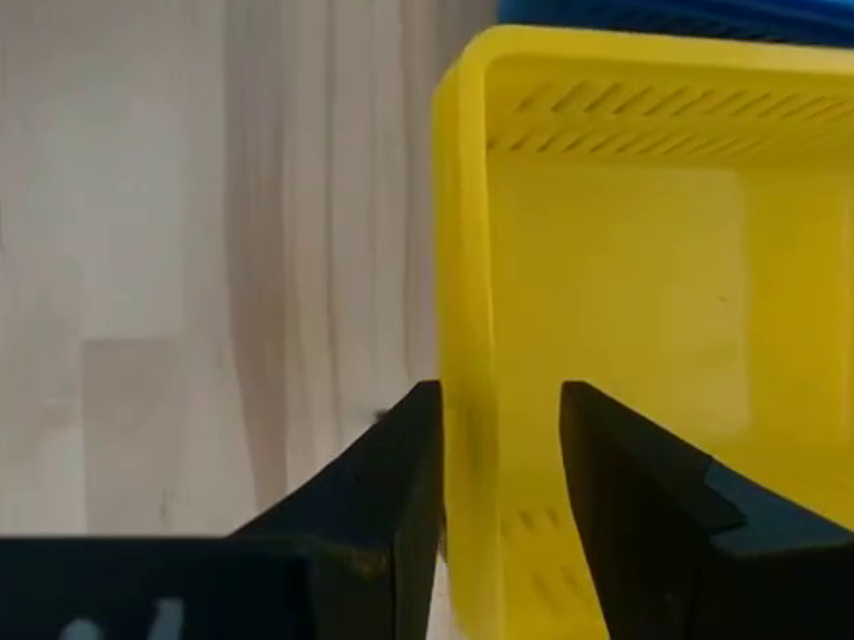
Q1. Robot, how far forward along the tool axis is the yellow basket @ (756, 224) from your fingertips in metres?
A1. 0.104 metres.

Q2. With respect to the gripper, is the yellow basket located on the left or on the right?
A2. Right.

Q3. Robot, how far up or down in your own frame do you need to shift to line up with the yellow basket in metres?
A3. Up 0.006 metres.

